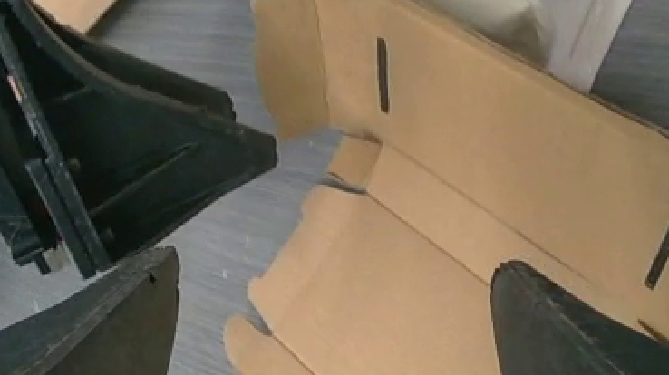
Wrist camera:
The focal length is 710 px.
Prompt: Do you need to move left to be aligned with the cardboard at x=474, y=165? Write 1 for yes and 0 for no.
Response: 0

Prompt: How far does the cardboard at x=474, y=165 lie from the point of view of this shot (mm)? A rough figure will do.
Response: It's 281 mm away.

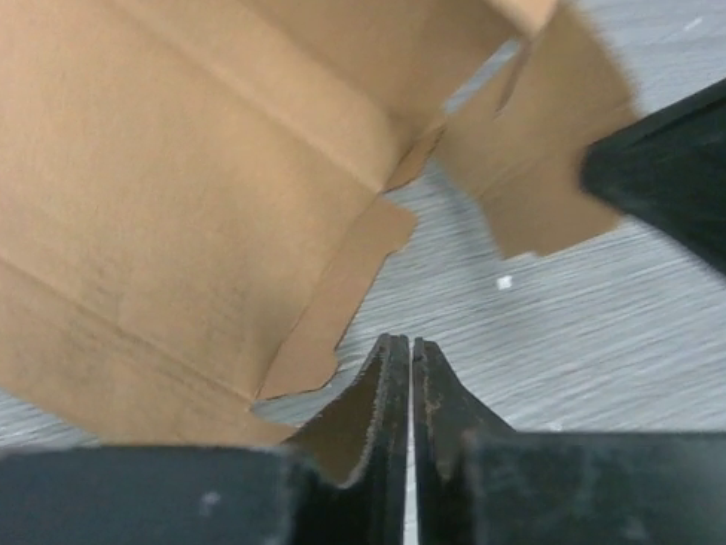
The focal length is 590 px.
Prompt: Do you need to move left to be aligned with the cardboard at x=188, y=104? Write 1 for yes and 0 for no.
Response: 1

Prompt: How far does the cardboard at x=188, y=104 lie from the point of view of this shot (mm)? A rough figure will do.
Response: It's 190 mm away.

